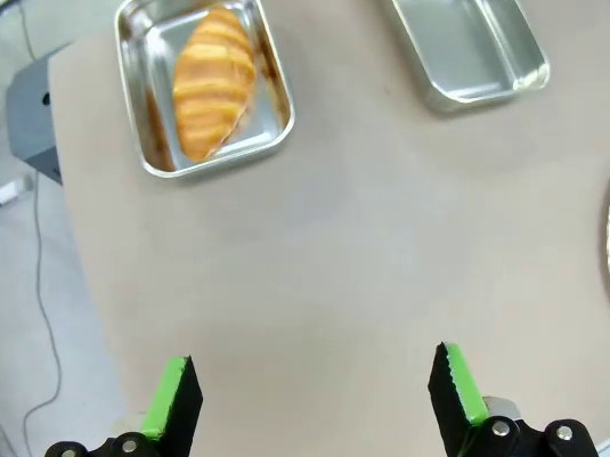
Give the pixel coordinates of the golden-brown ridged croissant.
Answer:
(214,80)

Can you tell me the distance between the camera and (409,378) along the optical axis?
349 mm

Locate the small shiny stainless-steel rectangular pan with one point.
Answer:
(275, 131)

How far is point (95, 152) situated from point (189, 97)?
0.120 meters

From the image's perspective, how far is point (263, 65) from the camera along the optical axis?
14.22 inches

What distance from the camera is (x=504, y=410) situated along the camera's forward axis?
0.102m

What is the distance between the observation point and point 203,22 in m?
0.333

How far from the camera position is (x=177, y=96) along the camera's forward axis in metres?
0.325

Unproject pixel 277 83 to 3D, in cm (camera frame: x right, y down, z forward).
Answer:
(-2.2, -12.4, 34.0)

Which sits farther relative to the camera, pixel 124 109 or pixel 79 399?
pixel 79 399

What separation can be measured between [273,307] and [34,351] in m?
1.372

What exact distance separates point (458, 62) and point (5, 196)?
1.506 meters

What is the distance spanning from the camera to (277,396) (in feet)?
1.140

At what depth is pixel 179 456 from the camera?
10.8 centimetres

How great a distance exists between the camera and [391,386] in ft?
1.143

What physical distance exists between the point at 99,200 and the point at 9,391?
1.455 m

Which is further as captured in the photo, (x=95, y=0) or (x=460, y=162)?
(x=95, y=0)

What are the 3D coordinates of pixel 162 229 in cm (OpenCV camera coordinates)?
(-12.8, 0.0, 35.8)

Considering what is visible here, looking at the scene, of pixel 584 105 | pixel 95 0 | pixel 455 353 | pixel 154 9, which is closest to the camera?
pixel 455 353
